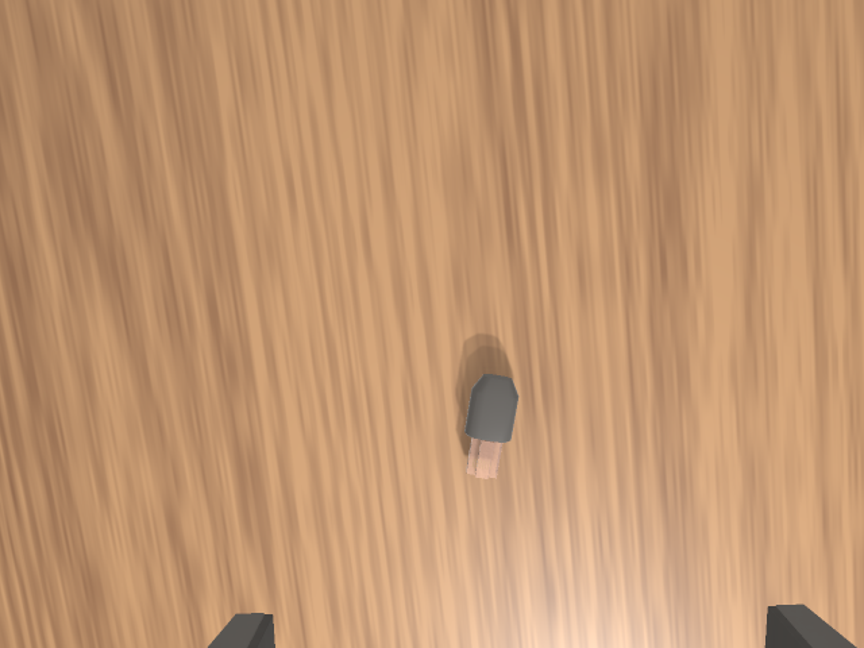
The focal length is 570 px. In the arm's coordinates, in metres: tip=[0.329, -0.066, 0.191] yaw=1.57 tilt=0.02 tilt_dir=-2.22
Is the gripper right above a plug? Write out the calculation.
Plug: at (490, 423)
Going straight down, the gripper lands at: (491, 427)
Error right in the picture ~ -0.001 m
Error up in the picture ~ 0.002 m
Picture right, in the arm's axes = (cos(yaw), sin(yaw)) = (cos(1.57), sin(1.57)) = (0.001, 1.000)
Picture up, in the arm's axes = (-sin(yaw), cos(yaw)) = (-1.000, 0.001)
Move = error right * picture right + error up * picture up = -0.001 * (0.001, 1.000) + 0.002 * (-1.000, 0.001) = (-0.002, -0.001) m
Goal = tip + move = (0.329, -0.066) + (-0.002, -0.001) = (0.327, -0.067) m
Distance to move = sqrt((-0.002)**2 + (-0.001)**2) = 0.002 m
Lined up (within 0.02 m)? 0.002 < 0.02, so yes
